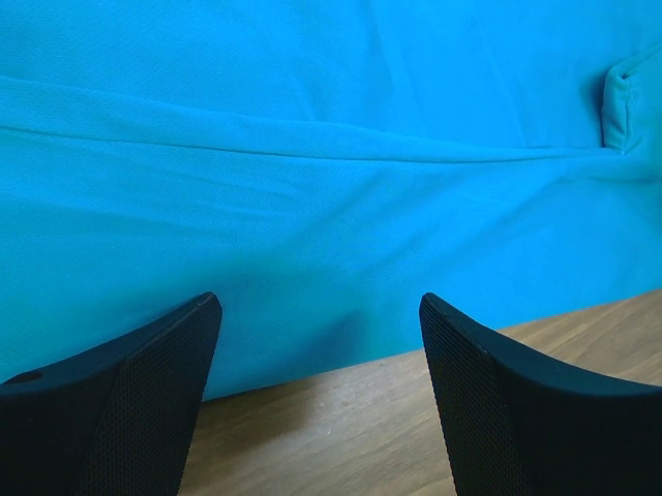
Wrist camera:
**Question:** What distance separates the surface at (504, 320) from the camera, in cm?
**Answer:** 21.3 cm.

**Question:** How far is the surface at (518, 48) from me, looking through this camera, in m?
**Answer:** 0.241 m.

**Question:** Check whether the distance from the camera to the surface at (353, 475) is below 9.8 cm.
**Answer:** No.

